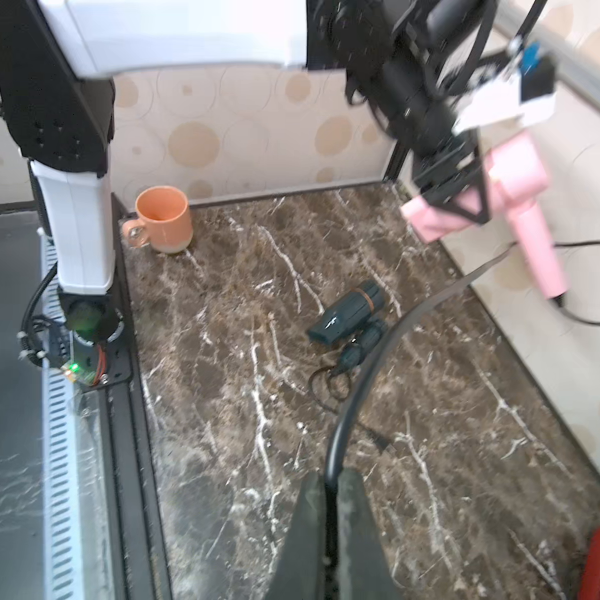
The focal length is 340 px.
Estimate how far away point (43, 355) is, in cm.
50.3
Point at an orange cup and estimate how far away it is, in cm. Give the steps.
Pixel: (160, 228)
Edge pixels: (153, 248), (165, 186)
Apparent span = √((165 − 153)² + (248 − 186)²) = 63 px
Real span ≈ 11.5 cm
Distance = focal length × real span / apparent span = 340 × 11.5 / 63 = 62.1 cm
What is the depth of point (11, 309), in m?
0.554
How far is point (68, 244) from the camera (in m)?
0.372
